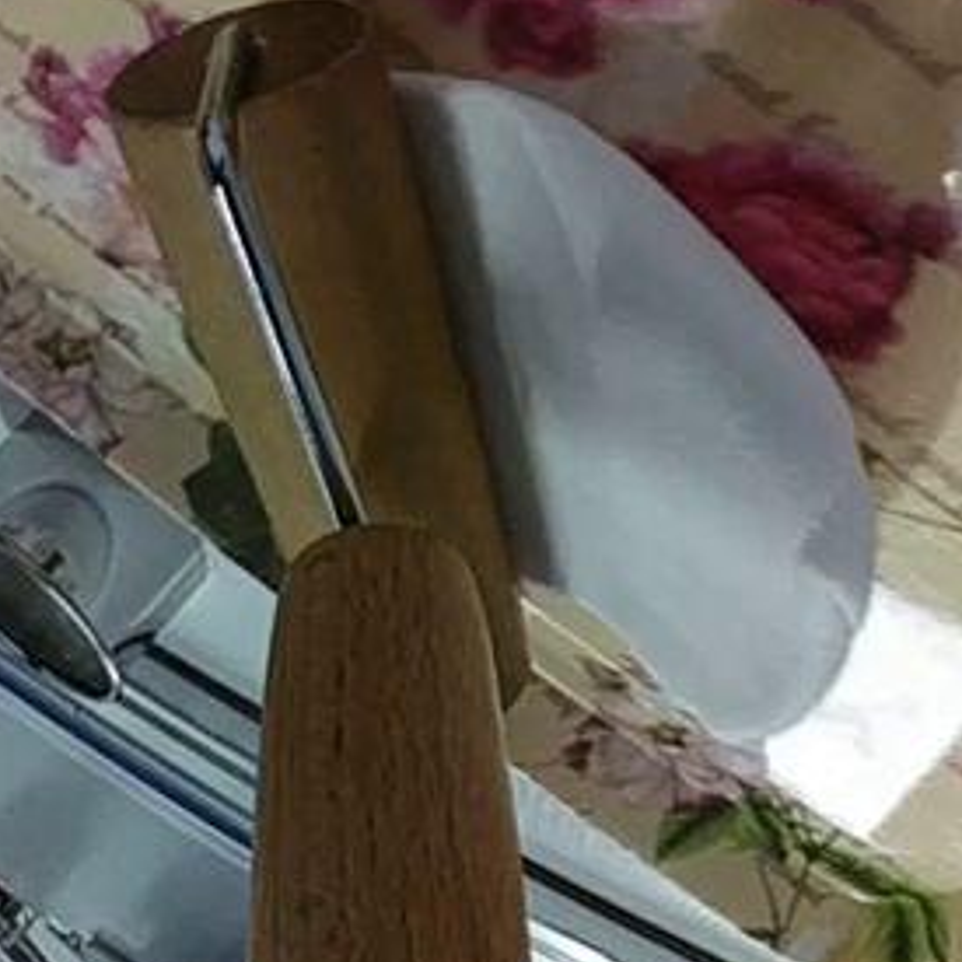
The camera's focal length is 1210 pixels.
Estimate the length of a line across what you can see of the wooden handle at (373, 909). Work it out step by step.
True size: about 2.3 cm
Edge pixels: (257, 909), (522, 909)
Size in the image = 522 - 257 = 265 px
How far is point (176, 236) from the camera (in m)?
0.12
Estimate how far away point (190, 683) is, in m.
0.32
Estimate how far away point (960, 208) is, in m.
0.11
